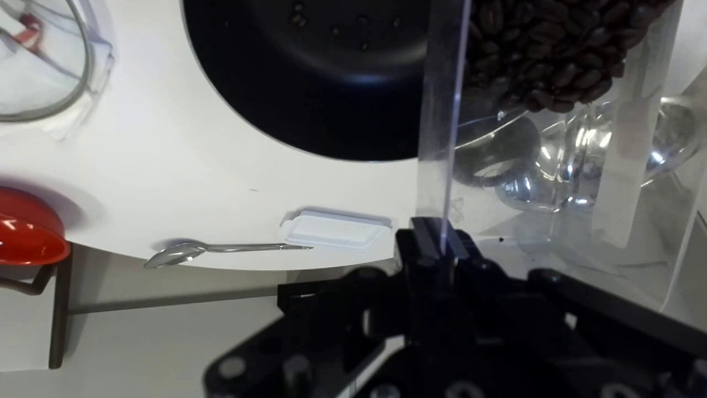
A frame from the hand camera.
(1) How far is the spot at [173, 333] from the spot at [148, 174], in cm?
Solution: 118.3cm
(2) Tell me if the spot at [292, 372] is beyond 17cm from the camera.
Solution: no
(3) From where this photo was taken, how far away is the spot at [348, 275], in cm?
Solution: 12.1cm
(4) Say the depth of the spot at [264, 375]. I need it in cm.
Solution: 8.2cm
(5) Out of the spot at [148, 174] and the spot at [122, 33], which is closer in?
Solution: the spot at [122, 33]
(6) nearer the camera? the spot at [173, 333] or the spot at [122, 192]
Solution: the spot at [122, 192]
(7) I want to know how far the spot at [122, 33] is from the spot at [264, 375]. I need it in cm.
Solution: 35.9cm
